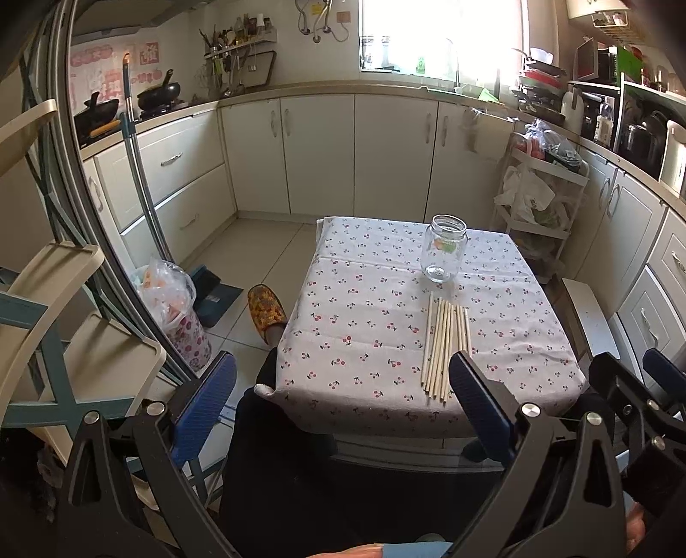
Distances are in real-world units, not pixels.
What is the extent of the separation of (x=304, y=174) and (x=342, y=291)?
1017 mm

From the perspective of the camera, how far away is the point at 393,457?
60.4 centimetres

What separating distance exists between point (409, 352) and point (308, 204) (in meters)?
1.201

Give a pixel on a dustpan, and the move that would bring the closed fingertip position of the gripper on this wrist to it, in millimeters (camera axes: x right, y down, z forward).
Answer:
(215,295), offset (-522, 35, 876)

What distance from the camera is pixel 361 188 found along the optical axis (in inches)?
50.79

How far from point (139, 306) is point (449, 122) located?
128.3cm

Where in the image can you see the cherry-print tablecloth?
(364, 339)

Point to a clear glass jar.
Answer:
(443, 249)

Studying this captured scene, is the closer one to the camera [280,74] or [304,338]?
[304,338]

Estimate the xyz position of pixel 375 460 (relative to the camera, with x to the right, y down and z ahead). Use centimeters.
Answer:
(9.5, 50.0, 59.9)

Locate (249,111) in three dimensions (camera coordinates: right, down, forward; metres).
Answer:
(-0.476, -0.865, 1.110)

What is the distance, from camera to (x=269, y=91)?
1026 millimetres

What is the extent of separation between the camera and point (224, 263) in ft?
4.129

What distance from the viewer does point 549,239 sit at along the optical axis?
976 millimetres

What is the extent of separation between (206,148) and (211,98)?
668mm

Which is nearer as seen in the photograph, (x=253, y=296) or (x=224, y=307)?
(x=253, y=296)

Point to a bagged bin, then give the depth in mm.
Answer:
(175, 317), 657 mm

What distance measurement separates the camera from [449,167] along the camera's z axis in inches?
42.78

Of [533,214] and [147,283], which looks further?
[533,214]

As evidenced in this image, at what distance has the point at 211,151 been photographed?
1.187 meters

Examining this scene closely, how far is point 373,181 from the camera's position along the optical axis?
4.104 ft
